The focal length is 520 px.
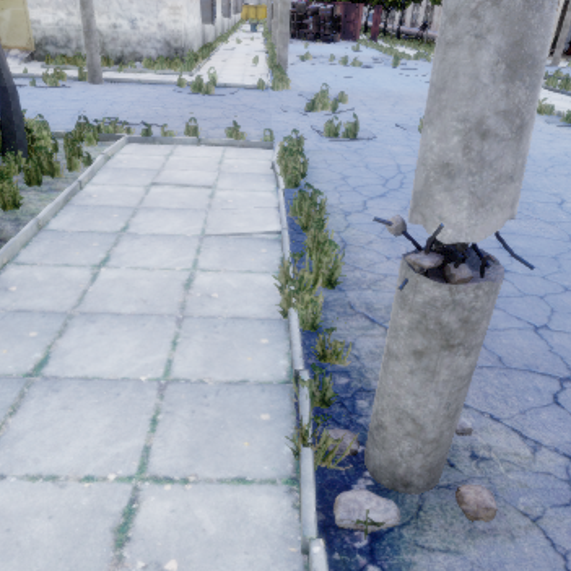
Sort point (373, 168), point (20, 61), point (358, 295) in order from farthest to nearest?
1. point (20, 61)
2. point (373, 168)
3. point (358, 295)

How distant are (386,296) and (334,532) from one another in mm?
3007

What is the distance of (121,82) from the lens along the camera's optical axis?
18788 mm

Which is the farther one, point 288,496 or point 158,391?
point 158,391

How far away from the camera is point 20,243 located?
592 cm

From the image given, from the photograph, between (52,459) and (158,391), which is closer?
(52,459)

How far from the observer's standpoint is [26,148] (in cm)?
907

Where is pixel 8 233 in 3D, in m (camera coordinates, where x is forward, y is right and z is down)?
(6.35, -3.39, -0.61)

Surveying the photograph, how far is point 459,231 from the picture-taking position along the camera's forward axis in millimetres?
2469

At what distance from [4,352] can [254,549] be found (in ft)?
8.96

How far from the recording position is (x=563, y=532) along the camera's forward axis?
115 inches

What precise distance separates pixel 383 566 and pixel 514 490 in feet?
3.55

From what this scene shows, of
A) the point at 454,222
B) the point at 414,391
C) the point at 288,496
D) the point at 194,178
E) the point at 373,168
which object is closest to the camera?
the point at 454,222

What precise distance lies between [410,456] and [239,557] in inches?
44.2

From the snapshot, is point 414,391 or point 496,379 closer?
point 414,391

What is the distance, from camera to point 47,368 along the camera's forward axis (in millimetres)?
3992

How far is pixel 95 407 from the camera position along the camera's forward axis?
3.62 m

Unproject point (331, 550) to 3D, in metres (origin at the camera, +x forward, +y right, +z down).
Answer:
(2.71, 0.25, 1.45)

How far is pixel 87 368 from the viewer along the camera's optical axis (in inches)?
158

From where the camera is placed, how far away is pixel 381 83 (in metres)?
22.5

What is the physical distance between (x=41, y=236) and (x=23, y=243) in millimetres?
330

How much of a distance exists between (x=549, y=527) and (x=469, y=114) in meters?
2.34

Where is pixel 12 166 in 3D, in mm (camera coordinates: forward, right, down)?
(7976, -4151, -1764)
